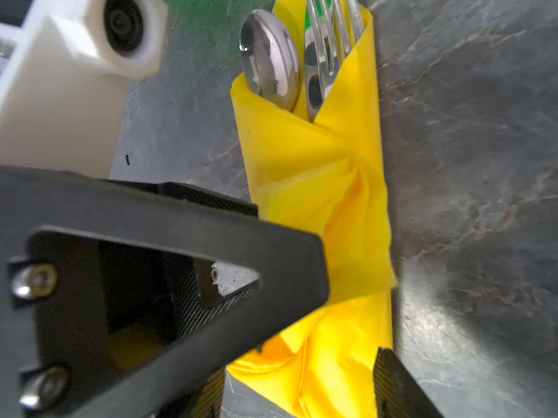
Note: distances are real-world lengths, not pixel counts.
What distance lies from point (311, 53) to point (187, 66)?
0.116 metres

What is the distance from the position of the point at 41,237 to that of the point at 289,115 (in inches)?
3.53

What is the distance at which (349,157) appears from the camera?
0.369ft

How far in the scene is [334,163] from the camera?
4.44 inches

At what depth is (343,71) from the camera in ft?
0.355

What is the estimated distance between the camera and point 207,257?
67 millimetres

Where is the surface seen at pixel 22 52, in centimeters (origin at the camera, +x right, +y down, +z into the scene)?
(-6.5, -3.7, 7.8)

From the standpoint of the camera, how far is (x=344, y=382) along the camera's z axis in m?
0.123

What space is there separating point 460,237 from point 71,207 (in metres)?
0.114

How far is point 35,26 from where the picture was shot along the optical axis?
3.12 inches

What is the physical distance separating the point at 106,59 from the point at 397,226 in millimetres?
111

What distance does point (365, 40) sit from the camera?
107mm

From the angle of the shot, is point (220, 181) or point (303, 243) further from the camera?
point (220, 181)

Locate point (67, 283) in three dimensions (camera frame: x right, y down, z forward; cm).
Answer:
(-4.8, 1.6, 7.1)

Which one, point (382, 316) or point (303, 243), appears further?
point (382, 316)

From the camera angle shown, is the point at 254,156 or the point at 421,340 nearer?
the point at 421,340

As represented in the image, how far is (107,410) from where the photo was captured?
0.065 m

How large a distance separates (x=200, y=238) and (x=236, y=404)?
0.199m

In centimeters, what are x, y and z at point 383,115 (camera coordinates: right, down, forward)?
(4.3, -3.5, 11.5)

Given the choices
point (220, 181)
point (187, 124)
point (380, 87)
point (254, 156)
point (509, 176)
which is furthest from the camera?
point (187, 124)

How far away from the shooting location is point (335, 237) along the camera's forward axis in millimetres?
106

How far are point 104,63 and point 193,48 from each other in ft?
0.456

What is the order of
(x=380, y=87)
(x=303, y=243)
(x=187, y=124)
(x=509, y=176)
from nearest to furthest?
1. (x=303, y=243)
2. (x=509, y=176)
3. (x=380, y=87)
4. (x=187, y=124)
